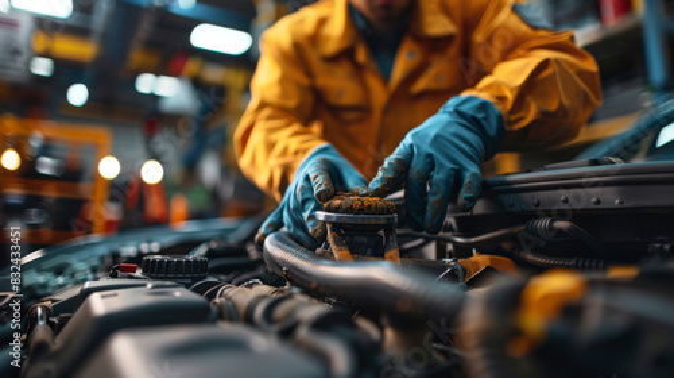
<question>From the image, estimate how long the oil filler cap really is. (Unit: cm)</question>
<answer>8.7 cm</answer>
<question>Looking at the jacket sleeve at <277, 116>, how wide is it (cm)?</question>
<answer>15.7 cm</answer>
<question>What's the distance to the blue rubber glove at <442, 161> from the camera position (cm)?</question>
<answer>70.7 cm</answer>
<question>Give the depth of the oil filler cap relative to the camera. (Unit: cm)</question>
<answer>64.4 cm</answer>
